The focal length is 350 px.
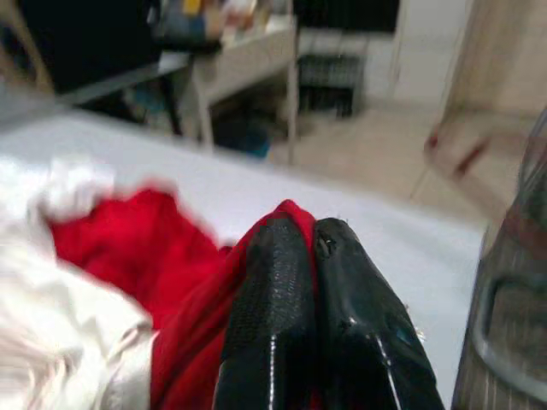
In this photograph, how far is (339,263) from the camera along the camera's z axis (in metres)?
0.069

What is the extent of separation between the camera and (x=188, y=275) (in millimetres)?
253

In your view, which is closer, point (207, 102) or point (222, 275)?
point (222, 275)

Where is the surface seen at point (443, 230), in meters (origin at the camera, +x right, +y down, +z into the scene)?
(0.163, 0.018, 0.333)

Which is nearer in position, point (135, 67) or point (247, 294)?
point (247, 294)

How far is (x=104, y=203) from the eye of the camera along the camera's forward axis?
0.990 feet

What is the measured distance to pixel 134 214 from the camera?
27.6cm

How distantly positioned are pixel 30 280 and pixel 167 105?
30.59 inches

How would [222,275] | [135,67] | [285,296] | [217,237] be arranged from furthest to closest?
[135,67]
[217,237]
[222,275]
[285,296]

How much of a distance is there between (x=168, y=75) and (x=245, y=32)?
0.343 m

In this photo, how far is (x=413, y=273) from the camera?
11.67 inches

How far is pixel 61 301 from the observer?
0.726 feet

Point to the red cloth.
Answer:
(170, 274)

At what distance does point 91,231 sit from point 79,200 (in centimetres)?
4.2

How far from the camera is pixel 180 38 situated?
86.9cm

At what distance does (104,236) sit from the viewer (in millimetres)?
266

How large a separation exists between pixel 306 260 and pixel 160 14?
3.497 feet

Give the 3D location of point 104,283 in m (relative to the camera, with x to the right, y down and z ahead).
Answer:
(-0.120, 0.051, 0.247)
